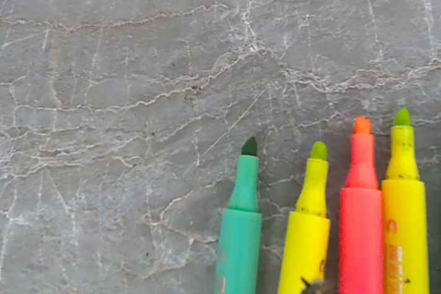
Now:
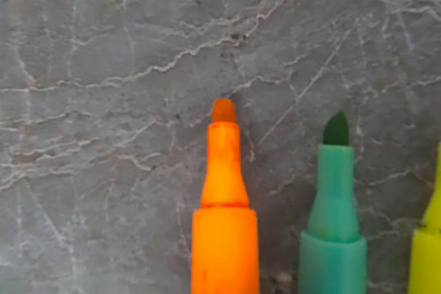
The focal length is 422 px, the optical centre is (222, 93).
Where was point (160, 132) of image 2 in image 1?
[141, 143]
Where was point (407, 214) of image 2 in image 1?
[289, 204]
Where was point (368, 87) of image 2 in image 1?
[272, 125]
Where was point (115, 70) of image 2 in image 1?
[116, 101]
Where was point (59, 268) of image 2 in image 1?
[63, 228]
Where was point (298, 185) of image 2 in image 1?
[224, 182]
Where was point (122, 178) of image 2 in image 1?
[113, 171]
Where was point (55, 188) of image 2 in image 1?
[67, 175]
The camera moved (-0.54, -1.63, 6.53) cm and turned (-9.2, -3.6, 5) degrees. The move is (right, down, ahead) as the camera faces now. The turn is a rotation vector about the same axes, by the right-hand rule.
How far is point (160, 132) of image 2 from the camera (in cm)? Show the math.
Same point in image 1: (141, 143)
Lens distortion: small
Without the rotation = (141, 143) rotated by (9.2, 3.6, -5) degrees = (170, 81)
Parallax in y = 81 - 132 = -51 px
Pixels from centre = 81 - 93 = -12 px
Depth = (focal length * move down - pixels from centre * move ahead) / parallax = (422 * (-1.63) - (-12) * 6.53) / (-51) = (-687.86 - (-78.36)) / (-51) = -609.5 / (-51) = 12.0 cm
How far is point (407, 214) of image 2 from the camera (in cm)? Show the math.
Same point in image 1: (289, 204)
Lens distortion: small, but non-square pixels can throw off triangulation
Depth ≈ 10.2 cm
